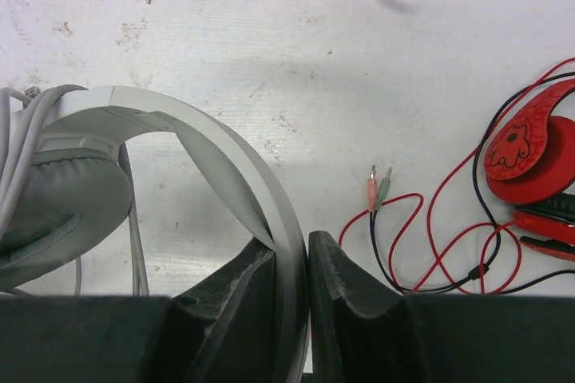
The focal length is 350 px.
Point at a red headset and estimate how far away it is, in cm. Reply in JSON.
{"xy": [537, 149], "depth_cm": 28.0}
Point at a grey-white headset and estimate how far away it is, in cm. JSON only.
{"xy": [49, 199], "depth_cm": 14.3}
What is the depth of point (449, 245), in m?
0.361
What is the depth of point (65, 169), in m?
0.145
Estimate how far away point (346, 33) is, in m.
0.351
